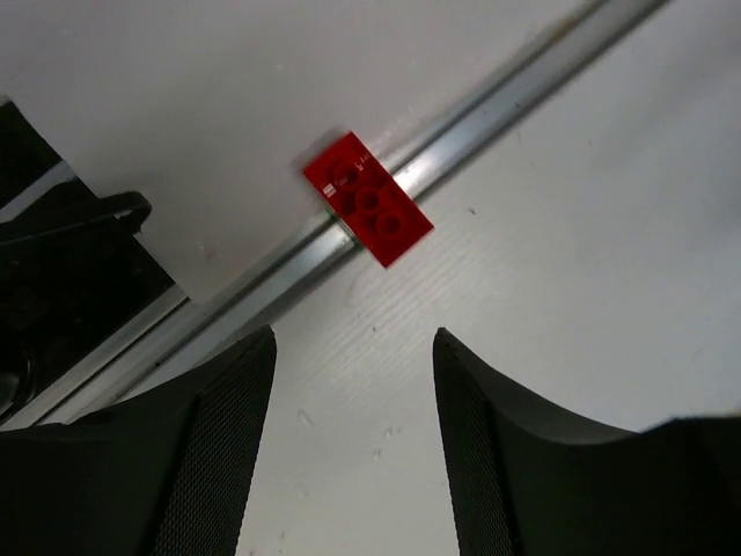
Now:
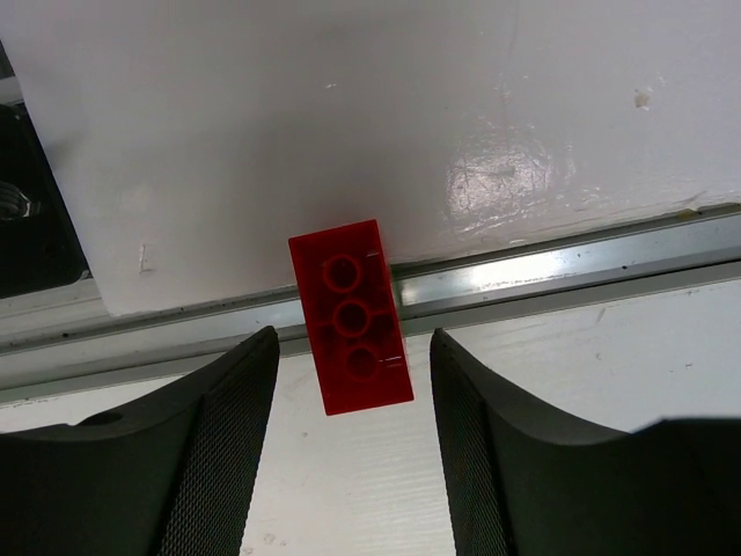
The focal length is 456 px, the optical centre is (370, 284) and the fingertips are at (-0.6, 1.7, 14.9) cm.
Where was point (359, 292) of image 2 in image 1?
[365, 181]
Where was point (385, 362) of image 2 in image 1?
[404, 216]
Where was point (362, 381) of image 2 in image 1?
[397, 235]
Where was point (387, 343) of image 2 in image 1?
[398, 202]
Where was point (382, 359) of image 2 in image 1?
[401, 215]
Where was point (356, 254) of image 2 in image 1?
[352, 158]
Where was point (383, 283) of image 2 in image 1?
[378, 167]
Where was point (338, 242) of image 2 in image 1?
[338, 155]
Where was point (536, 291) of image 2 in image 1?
[473, 148]
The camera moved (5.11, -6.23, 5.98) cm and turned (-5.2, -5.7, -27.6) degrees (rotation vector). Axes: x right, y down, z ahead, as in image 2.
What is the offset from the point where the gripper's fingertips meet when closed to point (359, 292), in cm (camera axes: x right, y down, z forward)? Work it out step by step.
Same point in image 1: (365, 181)
Lens distortion: small
Corrected for the turn = (365, 181) rotated by (5.2, 5.7, 27.6) degrees = (469, 158)
Parallax in y = 158 - 292 = -134 px
Pixels from centre = 158 - 284 = -126 px
Depth = (focal length × move down - pixels from centre × move ahead) / parallax = (456 × (-6.23) - (-126) × 5.98) / (-134) = (-2840.88 - (-753.48)) / (-134) = -2087.4 / (-134) = 15.6 cm
Right of the camera = (x - centre x) × depth / focal length = (359 - 370) × 15.6 / 456 = -0.4 cm
Down from the camera = (y - centre y) × depth / focal length = (292 - 284) × 15.6 / 456 = 0.3 cm
Offset = (right, down, depth) - fingertips = (-0.4, 0.3, 15.6) - (-0.6, 1.7, 14.9) = (0.2, -1.4, 0.7) cm
Between the fingers? no
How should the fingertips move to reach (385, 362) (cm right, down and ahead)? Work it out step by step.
Same point in image 1: (404, 216)
Lens distortion: small
Corrected for the turn = (404, 216) rotated by (5.2, 5.7, 27.6) degrees = (488, 209)
Parallax in y = 209 - 362 = -153 px
Pixels from centre = 209 - 284 = -75 px
Depth = (focal length × move down - pixels from centre × move ahead) / parallax = (456 × (-6.23) - (-75) × 5.98) / (-153) = (-2840.88 - (-448.5)) / (-153) = -2392.38 / (-153) = 15.6 cm
Right of the camera = (x - centre x) × depth / focal length = (385 - 370) × 15.6 / 456 = 0.5 cm
Down from the camera = (y - centre y) × depth / focal length = (362 - 284) × 15.6 / 456 = 2.7 cm
Offset = (right, down, depth) - fingertips = (0.5, 2.7, 15.6) - (-0.6, 1.7, 14.9) = (1.1, 1.0, 0.7) cm
Between the fingers? maybe
